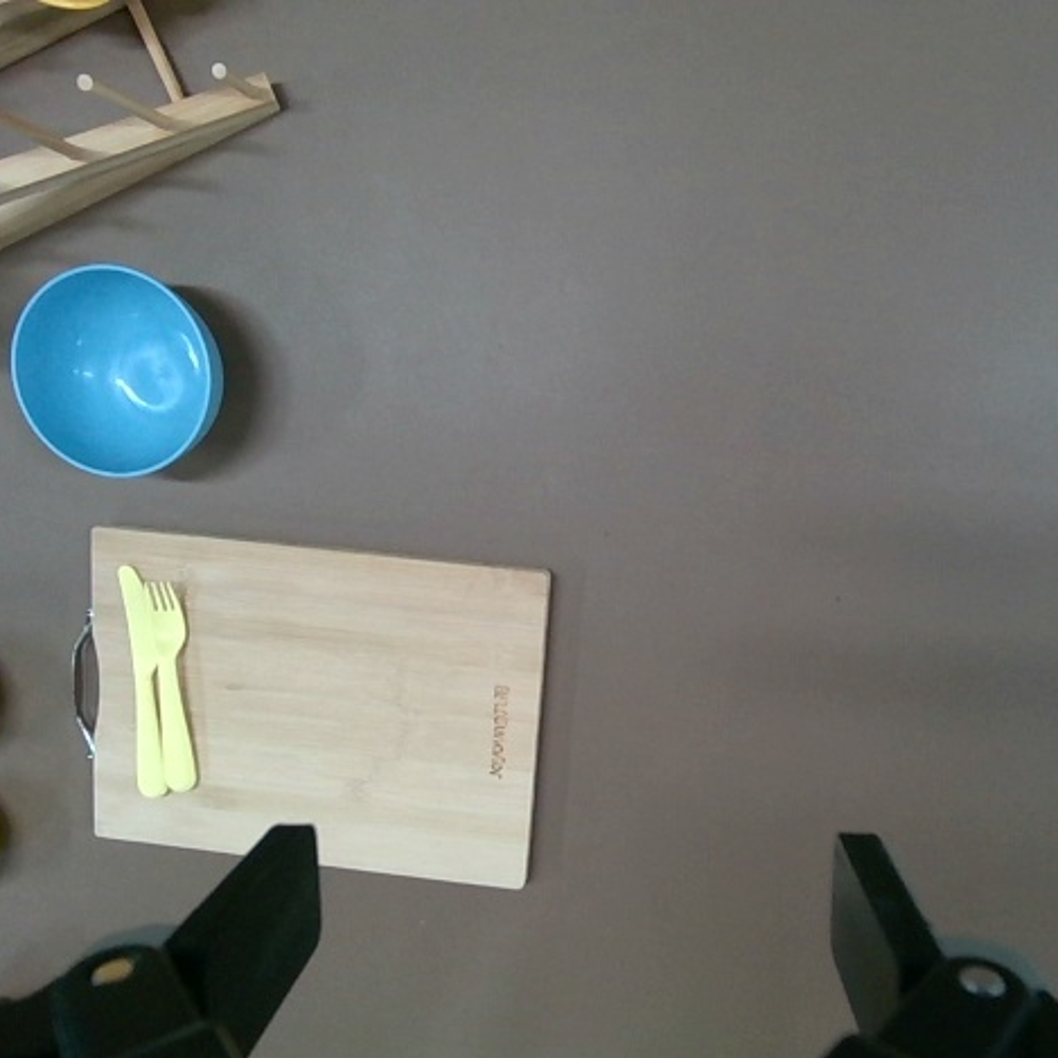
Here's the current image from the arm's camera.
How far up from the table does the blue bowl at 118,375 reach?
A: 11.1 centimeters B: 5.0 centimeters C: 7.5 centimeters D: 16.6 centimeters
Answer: B
